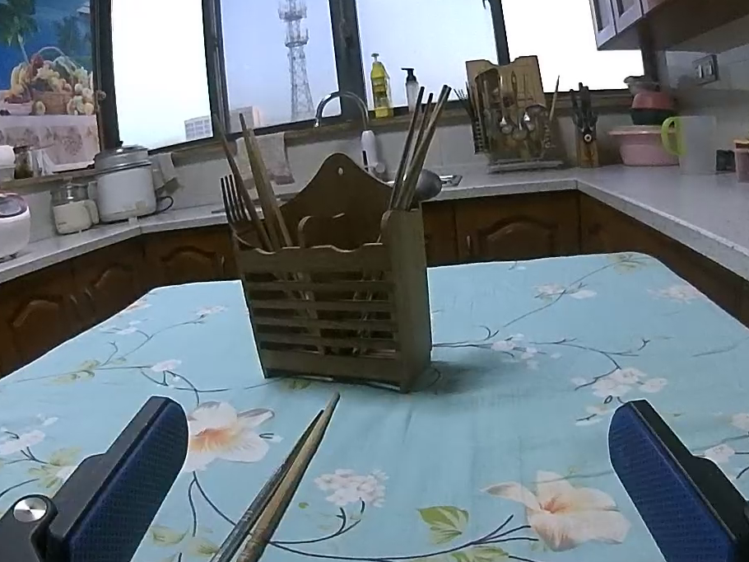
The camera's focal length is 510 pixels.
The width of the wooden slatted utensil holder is 0.158 meters.
